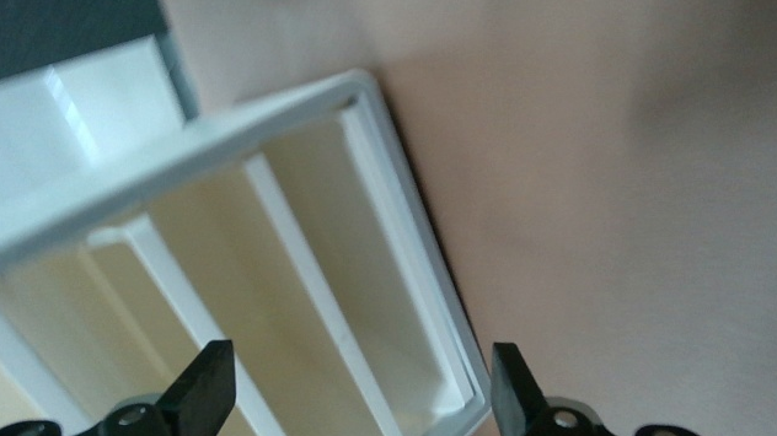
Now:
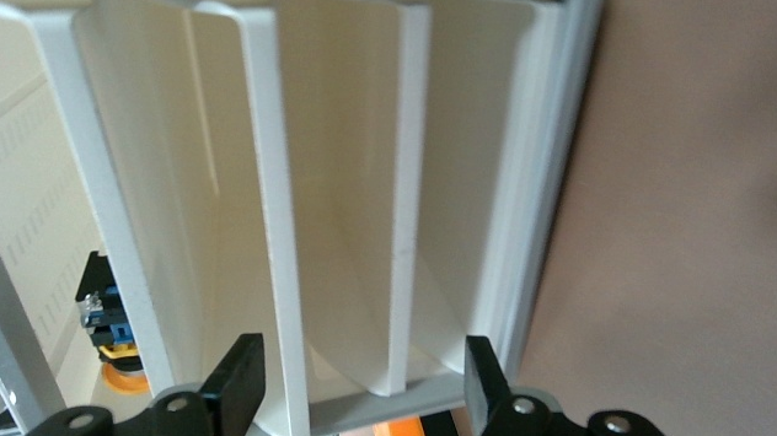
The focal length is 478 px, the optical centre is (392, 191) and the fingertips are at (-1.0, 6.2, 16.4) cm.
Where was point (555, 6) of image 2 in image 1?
[351, 108]
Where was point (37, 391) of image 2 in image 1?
out of view
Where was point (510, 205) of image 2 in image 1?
[406, 259]
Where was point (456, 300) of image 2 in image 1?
[418, 354]
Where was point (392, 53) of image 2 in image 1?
[254, 196]
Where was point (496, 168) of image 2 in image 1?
[382, 237]
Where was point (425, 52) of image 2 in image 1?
[277, 184]
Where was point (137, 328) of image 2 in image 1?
out of view
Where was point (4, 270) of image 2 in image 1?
out of view
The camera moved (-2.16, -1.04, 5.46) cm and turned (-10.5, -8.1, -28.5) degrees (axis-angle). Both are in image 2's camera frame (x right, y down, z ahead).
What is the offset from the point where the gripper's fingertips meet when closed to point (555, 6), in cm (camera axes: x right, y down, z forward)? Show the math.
In image 1: (351, 108)
Lens distortion: small
Without the rotation = (351, 108) rotated by (10.5, 8.1, 28.5) degrees = (485, 23)
Shift in x = 485 − 555 = -70 px
Pixels from centre = 485 − 392 = 93 px
Depth = (focal length × move right − pixels from centre × move ahead) ÷ shift = (478 × (-2.16) − 93 × 5.46) ÷ (-70) = (-1032.48 − 507.78) ÷ (-70) = -1540.26 ÷ (-70) = 22.0 cm
Right of the camera = (x − centre x) × depth ÷ focal length = (555 − 392) × 22.0 ÷ 478 = 7.5 cm
Down from the camera = (y − centre y) × depth ÷ focal length = (6 − 191) × 22.0 ÷ 478 = -8.5 cm
Offset = (right, down, depth) − fingertips = (7.5, -8.5, 22.0) − (-1.0, 6.2, 16.4) = (8.5, -14.7, 5.6) cm
Between the fingers? no
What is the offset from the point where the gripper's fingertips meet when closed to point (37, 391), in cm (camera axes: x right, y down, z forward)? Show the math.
In image 1: out of view, so can't triangulate
Depth by eye ≈ 23.6 cm
Right of the camera ≈ -17.7 cm
Down from the camera ≈ 10.0 cm
Offset = (right, down, depth) − fingertips = (-17.7, 10.0, 23.6) − (-1.0, 6.2, 16.4) = (-16.7, 3.8, 7.2) cm
Between the fingers? no
